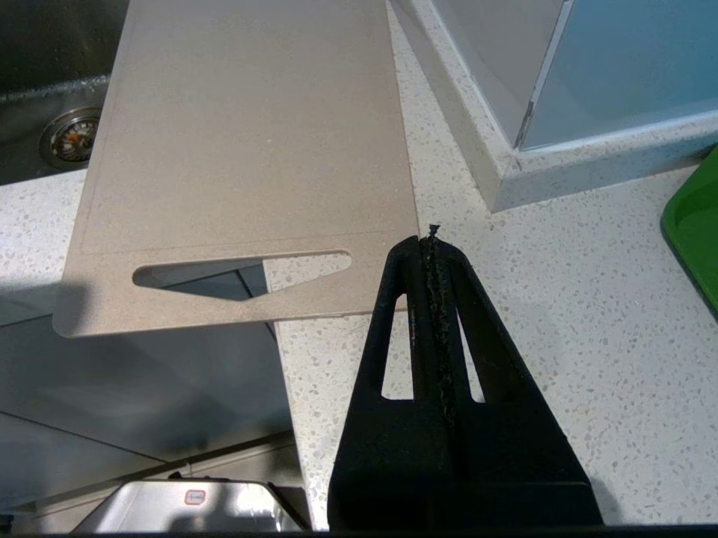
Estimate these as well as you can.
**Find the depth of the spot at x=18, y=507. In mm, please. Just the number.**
1053

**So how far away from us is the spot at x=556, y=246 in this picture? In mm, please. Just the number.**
337

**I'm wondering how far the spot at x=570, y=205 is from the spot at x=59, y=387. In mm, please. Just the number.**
540

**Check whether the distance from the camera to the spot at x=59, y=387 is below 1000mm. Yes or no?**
yes

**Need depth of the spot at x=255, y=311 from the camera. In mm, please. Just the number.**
322

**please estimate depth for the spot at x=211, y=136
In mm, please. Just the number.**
392

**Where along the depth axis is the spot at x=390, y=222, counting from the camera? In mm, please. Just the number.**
348

